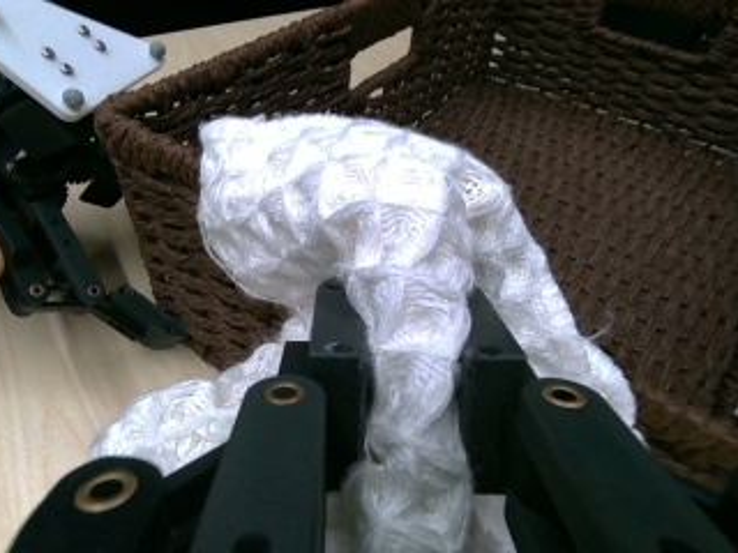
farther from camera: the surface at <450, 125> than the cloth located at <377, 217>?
yes
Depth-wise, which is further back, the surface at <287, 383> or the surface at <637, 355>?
My answer is the surface at <637, 355>.
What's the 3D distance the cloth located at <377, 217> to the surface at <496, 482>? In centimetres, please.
Somewhere around 4.7cm.
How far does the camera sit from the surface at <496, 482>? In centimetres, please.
Looks like 8.0cm.
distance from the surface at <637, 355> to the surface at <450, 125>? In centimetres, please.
Best guess: 22.4cm.
